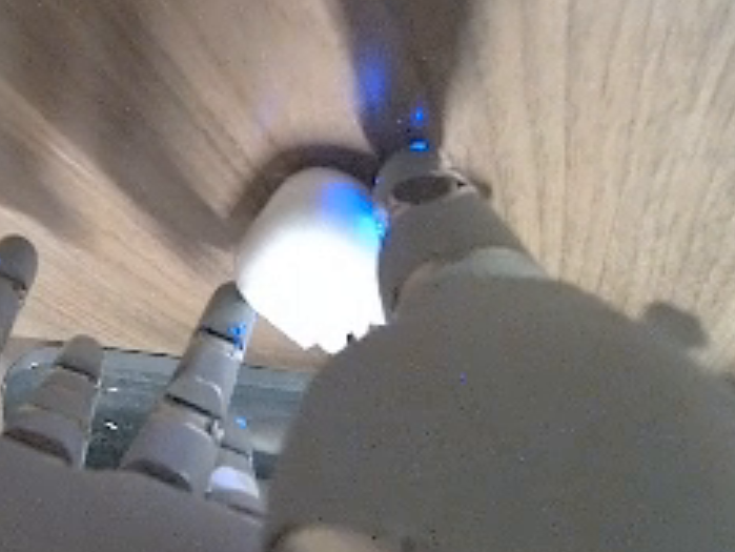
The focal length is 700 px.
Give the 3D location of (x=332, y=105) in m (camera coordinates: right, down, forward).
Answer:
(-0.008, -0.031, 0.143)

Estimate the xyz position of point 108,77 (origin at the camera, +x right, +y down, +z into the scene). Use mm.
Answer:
(-52, -37, 134)

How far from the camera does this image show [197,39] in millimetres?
125

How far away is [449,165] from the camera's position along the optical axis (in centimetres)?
16.1

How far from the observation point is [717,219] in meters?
0.182

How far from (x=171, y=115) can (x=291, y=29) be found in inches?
1.44

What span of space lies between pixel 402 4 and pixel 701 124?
64mm

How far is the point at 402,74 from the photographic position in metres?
0.135

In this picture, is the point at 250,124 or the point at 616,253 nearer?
the point at 250,124

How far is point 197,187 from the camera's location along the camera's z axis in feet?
0.565

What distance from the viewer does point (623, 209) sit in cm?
17.8

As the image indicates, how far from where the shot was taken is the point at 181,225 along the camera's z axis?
0.192 metres

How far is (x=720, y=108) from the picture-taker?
14.5 cm

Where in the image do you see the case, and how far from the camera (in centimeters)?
(304, 244), 15.2 centimeters

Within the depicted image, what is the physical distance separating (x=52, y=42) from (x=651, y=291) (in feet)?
0.562

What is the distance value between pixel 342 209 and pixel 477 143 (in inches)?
1.18
